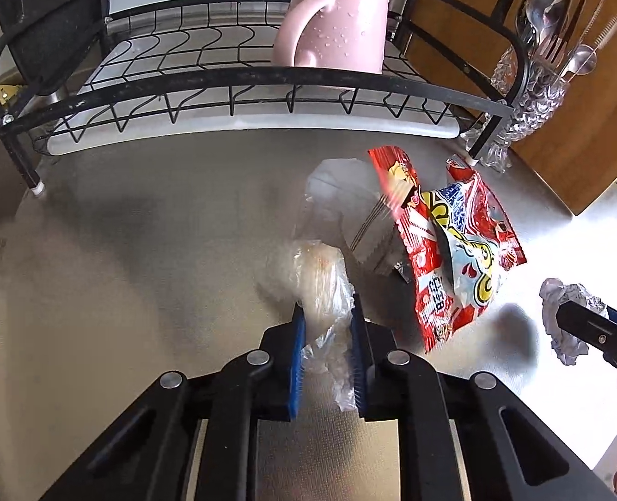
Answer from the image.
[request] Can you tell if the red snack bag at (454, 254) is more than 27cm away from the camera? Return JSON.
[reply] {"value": false}
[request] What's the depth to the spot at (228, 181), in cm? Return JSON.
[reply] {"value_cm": 18.0}
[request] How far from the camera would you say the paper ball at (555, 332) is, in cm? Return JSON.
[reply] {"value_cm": 12.7}
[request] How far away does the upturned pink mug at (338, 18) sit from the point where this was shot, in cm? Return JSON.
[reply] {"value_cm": 14.0}
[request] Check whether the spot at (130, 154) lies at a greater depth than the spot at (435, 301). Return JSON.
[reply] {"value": true}
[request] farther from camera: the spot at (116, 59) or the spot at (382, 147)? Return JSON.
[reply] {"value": "spot at (116, 59)"}
